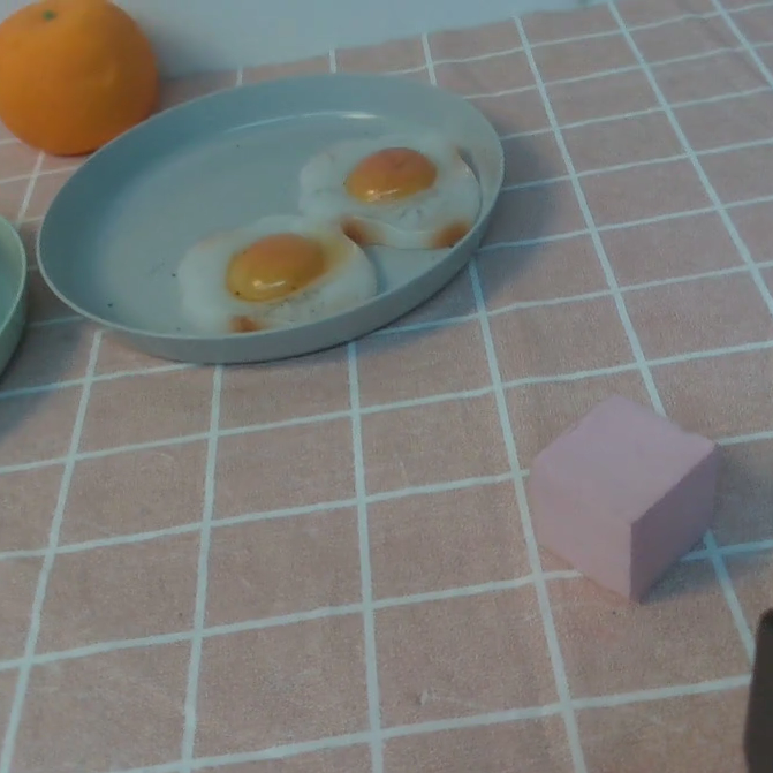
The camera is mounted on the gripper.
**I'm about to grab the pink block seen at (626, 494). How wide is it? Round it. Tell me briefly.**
In reality, the pink block seen at (626, 494) is 5 centimeters wide.

